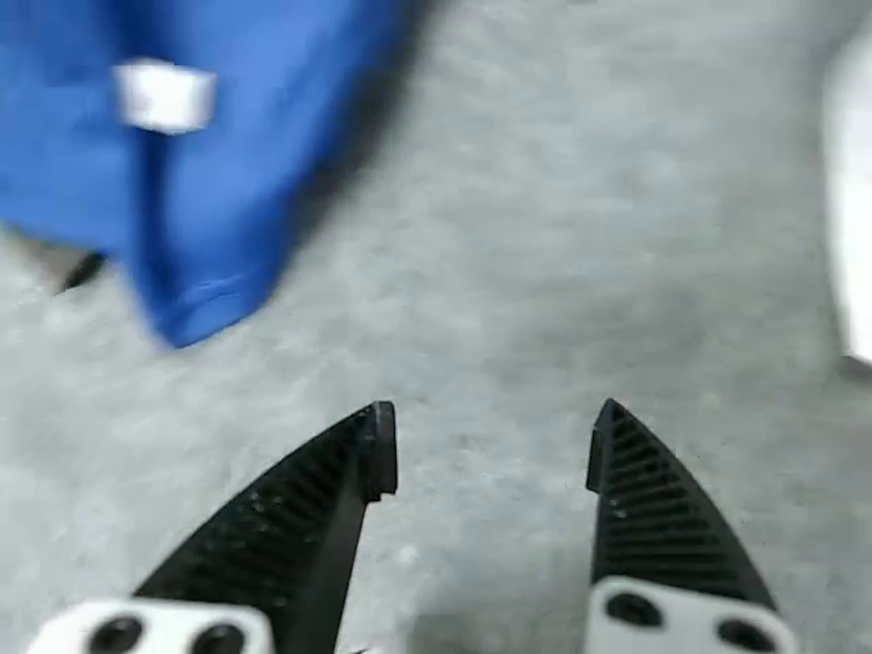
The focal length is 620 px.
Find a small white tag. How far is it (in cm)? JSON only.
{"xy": [165, 96], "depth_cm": 19.9}
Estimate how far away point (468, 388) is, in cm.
19.8
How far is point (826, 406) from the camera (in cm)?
19.5
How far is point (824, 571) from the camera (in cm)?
19.9
